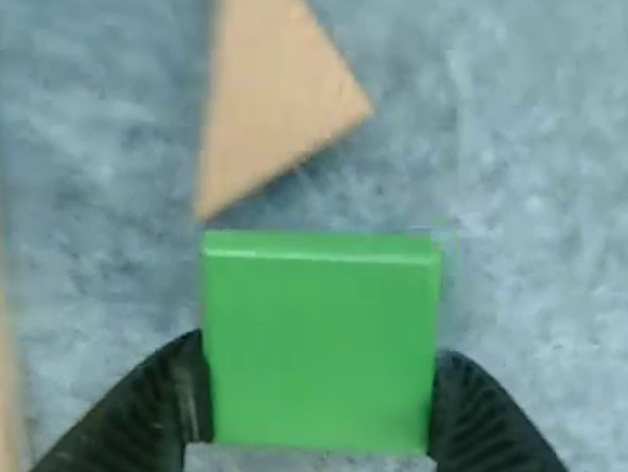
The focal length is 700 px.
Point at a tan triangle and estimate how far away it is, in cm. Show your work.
Position in the image: (285, 96)
Edges: (213, 58), (351, 74)
Size in pixels = √((351 − 213)² + (74 − 58)²) = 139 px
True size ≈ 2.0 cm
Distance from the camera = focal length × true size ÷ size in pixels = 700 × 2.0 ÷ 139 = 10.1 cm
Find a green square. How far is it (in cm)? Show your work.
Position in the image: (321, 320)
Edges: (204, 336), (434, 345)
Size in pixels = √((434 − 204)² + (345 − 336)²) = 230 px
True size ≈ 3.6 cm
Distance from the camera = focal length × true size ÷ size in pixels = 700 × 3.6 ÷ 230 = 11.0 cm
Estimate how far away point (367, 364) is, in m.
0.110
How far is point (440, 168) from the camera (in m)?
0.116
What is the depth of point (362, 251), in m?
0.105
